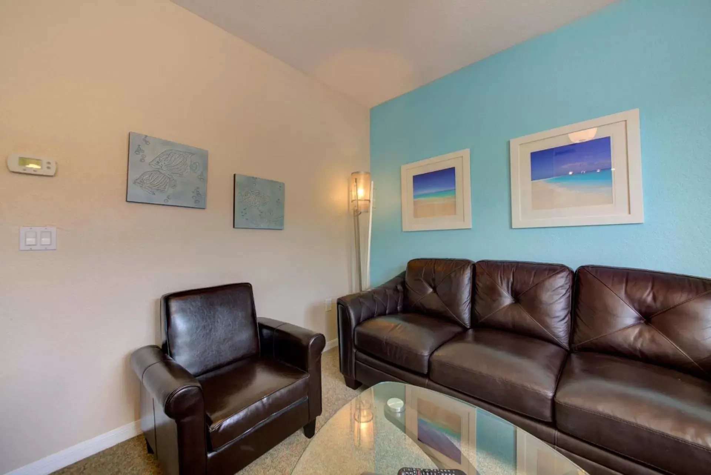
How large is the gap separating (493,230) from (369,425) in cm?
181

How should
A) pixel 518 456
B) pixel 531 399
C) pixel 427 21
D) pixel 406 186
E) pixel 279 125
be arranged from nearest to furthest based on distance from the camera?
pixel 518 456
pixel 531 399
pixel 427 21
pixel 279 125
pixel 406 186

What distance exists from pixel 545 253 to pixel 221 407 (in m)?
2.31

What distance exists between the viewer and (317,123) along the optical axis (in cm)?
262

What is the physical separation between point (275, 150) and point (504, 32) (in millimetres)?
2029

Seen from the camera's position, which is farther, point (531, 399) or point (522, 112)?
point (522, 112)

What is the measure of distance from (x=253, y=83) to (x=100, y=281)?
175 cm

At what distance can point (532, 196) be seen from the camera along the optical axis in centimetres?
204

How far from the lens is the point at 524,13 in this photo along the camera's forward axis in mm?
1832

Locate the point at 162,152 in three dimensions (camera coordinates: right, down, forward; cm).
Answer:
(-121, -53, 163)

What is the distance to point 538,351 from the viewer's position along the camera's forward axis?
147cm

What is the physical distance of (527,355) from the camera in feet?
4.65

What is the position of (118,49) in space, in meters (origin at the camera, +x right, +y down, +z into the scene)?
(-1.38, -1.10, 1.52)

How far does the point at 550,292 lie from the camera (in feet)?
5.73

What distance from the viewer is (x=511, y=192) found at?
2137 millimetres

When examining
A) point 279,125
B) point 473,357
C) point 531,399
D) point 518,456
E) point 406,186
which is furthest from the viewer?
point 406,186

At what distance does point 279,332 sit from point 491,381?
3.98 feet

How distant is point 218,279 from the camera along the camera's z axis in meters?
1.90

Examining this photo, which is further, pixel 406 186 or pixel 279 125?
pixel 406 186

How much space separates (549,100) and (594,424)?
2092 millimetres

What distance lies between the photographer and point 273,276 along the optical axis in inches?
88.0

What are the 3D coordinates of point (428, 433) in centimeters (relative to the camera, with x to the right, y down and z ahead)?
(32, 85, 112)
